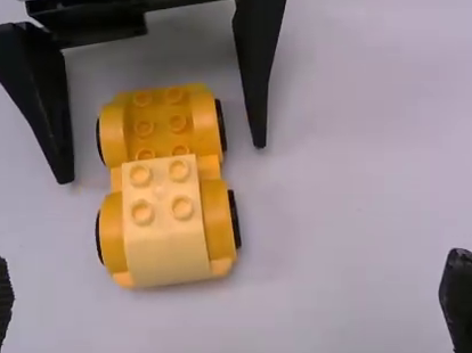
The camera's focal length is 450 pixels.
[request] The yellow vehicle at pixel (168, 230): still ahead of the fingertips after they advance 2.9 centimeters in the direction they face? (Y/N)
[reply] Y
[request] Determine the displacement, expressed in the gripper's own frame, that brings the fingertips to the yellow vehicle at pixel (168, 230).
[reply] left: 2.2 centimeters, then down: 4.4 centimeters, then forward: 6.7 centimeters
